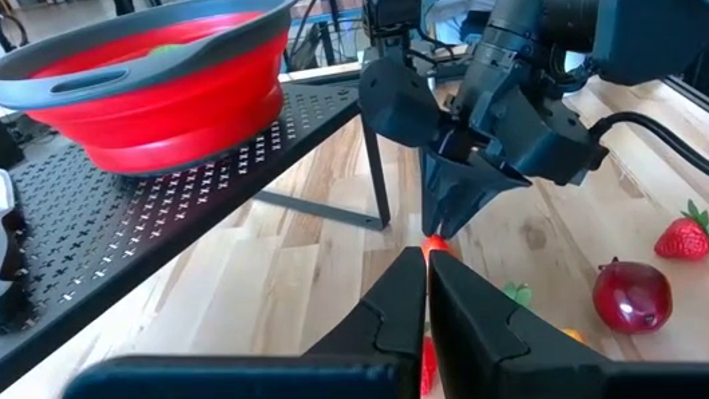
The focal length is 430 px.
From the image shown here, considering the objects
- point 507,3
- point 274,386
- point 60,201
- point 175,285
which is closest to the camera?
point 274,386

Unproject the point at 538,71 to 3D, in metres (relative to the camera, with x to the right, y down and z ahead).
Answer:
(0.115, -0.080, 0.262)

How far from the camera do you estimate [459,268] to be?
0.298 feet

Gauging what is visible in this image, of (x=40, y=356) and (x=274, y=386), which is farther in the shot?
(x=40, y=356)

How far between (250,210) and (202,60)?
0.29 meters

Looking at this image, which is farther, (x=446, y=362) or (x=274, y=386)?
(x=446, y=362)

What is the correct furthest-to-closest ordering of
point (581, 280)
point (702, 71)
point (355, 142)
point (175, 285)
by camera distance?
point (702, 71)
point (355, 142)
point (175, 285)
point (581, 280)

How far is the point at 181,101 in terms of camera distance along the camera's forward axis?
242 millimetres

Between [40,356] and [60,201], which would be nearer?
[40,356]

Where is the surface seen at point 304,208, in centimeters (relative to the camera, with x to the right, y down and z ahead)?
(-5.3, 0.9, 47.5)

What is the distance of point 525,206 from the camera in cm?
40.4

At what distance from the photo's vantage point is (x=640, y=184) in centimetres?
39.7

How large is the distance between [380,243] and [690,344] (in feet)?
0.80

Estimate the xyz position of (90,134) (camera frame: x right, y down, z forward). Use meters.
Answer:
(-0.147, -0.036, 0.253)

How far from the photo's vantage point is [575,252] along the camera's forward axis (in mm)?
343

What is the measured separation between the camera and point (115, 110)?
0.759 feet

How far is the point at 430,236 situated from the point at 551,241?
109 mm

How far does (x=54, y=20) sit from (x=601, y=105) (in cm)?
489.3

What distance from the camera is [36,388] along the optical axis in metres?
0.34

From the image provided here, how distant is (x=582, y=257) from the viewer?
1.103 feet

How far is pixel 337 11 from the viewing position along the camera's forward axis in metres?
1.68

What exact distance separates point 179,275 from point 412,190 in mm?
246

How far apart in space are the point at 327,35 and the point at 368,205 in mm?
1597
